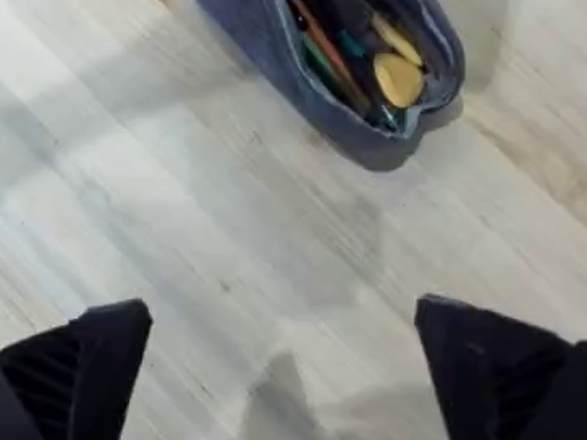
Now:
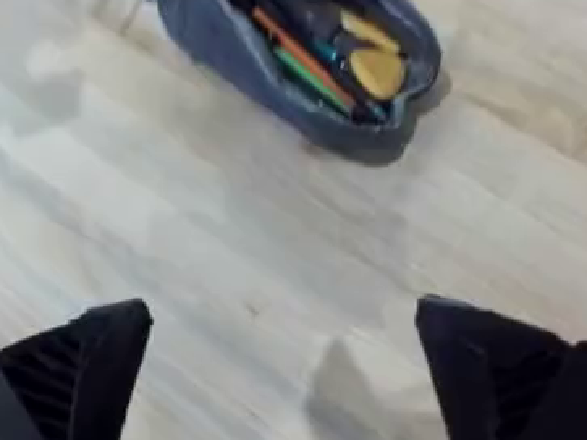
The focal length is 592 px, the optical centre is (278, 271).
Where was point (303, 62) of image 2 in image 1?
[326, 53]
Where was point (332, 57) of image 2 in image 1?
[357, 55]
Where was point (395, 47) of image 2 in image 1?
[417, 60]
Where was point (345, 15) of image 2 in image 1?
[376, 18]
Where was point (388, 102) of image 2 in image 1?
[402, 111]
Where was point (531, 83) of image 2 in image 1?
[537, 124]
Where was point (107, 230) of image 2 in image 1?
[89, 175]
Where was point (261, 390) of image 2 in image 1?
[217, 368]
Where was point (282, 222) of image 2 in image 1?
[271, 205]
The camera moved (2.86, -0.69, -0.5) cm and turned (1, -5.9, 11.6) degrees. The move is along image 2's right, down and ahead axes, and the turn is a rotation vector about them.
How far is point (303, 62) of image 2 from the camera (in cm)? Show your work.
Match in image 1: (326, 53)
Lens distortion: small
Without the rotation = (326, 53) rotated by (-1, 5.9, -11.6) degrees = (343, 51)
Parallax in x = 343 − 303 = 40 px
Pixels from centre = 343 − 278 = 65 px
Depth = (focal length × move right − pixels from centre × move ahead) ÷ parallax = (592 × 2.86 − 65 × (-0.5)) ÷ 40 = (1693.12 − (-32.5)) ÷ 40 = 1725.62 ÷ 40 = 43.1 cm
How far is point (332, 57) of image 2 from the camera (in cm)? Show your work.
Match in image 1: (357, 55)
Lens distortion: small
Without the rotation = (357, 55) rotated by (-1, 5.9, -11.6) degrees = (374, 46)
Parallax in x = 374 − 332 = 42 px
Pixels from centre = 374 − 278 = 96 px
Depth = (focal length × move right − pixels from centre × move ahead) ÷ parallax = (592 × 2.86 − 96 × (-0.5)) ÷ 42 = (1693.12 − (-48)) ÷ 42 = 1741.12 ÷ 42 = 41.5 cm
